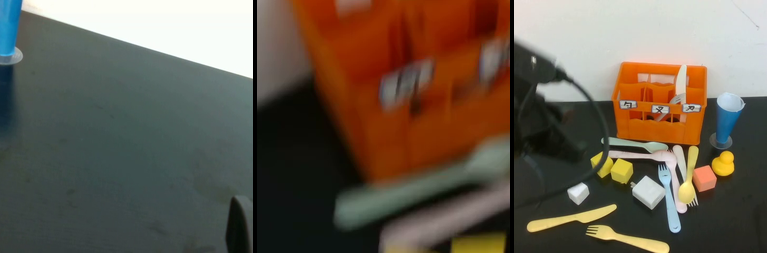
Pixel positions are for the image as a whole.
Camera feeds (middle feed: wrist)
(1) Estimate how far from the lens pixel (451, 170) is. In metres, please.
Solution: Approx. 0.431 m
(2) how far is pixel (458, 196) from pixel (459, 183) in real life
In metres, please.
Solution: Approx. 0.010 m
(3) What is the depth value of pixel (408, 240), in metres?
Solution: Approx. 0.401 m
